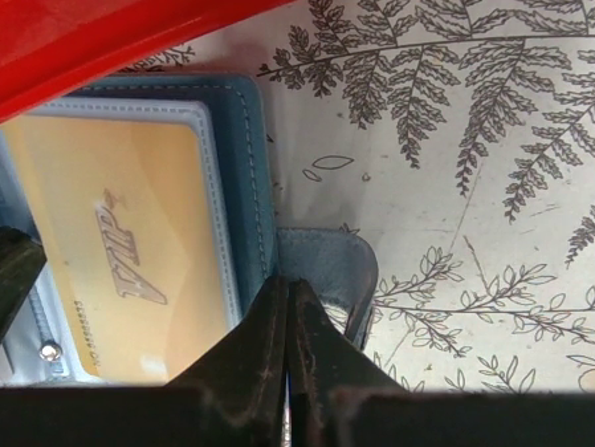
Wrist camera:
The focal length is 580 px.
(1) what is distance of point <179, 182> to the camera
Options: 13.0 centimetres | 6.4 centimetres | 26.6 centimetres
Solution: 13.0 centimetres
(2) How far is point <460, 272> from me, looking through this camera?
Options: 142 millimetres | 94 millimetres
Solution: 142 millimetres
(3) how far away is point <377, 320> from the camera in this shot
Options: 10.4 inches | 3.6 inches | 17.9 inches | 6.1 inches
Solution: 6.1 inches
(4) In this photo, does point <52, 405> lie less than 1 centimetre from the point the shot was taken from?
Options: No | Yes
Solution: No
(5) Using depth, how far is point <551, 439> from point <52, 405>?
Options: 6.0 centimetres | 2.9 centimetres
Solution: 2.9 centimetres
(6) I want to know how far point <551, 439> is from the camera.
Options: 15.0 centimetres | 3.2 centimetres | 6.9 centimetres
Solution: 3.2 centimetres
